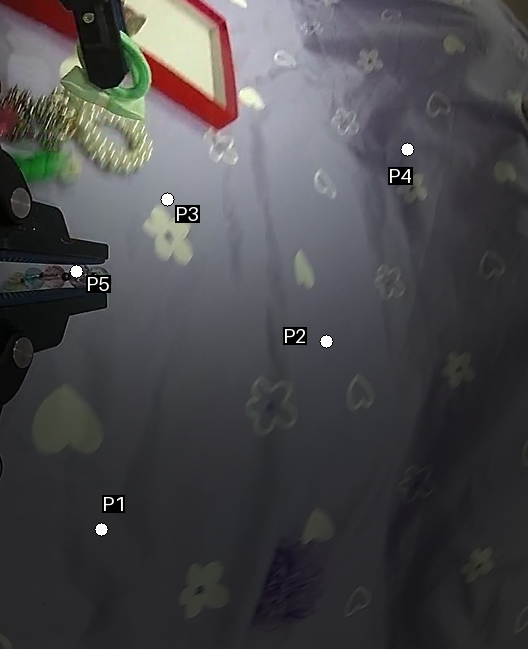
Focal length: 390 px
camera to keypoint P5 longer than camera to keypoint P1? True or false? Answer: False
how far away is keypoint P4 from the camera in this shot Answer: Keypoint P4 appears at a camera distance of 47.9 cm.
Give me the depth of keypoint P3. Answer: Keypoint P3 is at a depth of 26.6 cm.
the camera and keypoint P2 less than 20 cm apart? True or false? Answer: False
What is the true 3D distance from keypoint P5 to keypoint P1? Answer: Going straight from keypoint P5 to keypoint P1 covers 14.1 cm.
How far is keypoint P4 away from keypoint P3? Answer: As the crow flies, keypoint P4 to keypoint P3 is 38.1 cm.
